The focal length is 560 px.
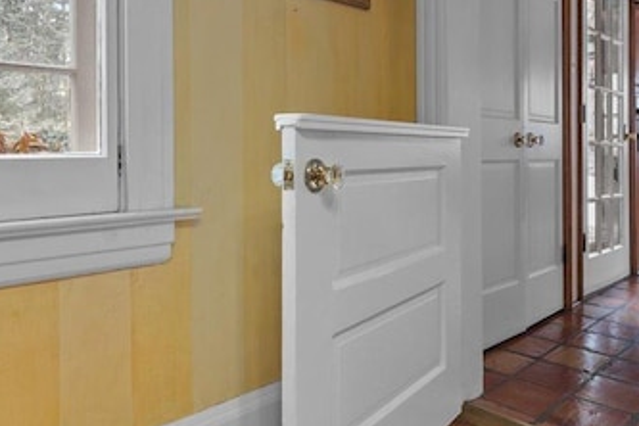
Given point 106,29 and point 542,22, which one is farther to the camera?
point 542,22

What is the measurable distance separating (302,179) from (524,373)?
145 centimetres

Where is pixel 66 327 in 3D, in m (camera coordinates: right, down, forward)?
(-0.54, 0.24, 1.37)

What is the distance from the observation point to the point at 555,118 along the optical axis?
273cm

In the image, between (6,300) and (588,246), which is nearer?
(6,300)

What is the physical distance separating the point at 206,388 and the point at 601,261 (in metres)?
2.58

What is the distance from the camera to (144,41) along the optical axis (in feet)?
4.56

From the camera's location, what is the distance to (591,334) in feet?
8.18

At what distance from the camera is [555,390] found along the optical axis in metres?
1.93

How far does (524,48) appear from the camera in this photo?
2.47 m

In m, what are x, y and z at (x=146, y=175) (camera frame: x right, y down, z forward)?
(-0.40, -0.10, 1.43)

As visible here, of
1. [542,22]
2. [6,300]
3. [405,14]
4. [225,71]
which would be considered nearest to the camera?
[6,300]

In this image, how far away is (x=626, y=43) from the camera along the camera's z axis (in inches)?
134

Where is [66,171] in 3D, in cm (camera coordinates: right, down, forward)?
(-54, -10, 132)

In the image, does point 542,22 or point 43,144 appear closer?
point 43,144

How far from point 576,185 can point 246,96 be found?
6.81 feet

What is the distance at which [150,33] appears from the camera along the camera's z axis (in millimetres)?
1398

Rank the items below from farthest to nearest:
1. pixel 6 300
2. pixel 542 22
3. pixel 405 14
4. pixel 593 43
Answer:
pixel 593 43 → pixel 542 22 → pixel 405 14 → pixel 6 300

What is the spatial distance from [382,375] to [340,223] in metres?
0.44

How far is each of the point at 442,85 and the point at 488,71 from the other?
0.63 meters

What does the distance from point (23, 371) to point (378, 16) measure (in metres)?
1.44

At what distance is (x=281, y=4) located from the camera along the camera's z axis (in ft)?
5.36

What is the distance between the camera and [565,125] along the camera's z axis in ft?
9.22
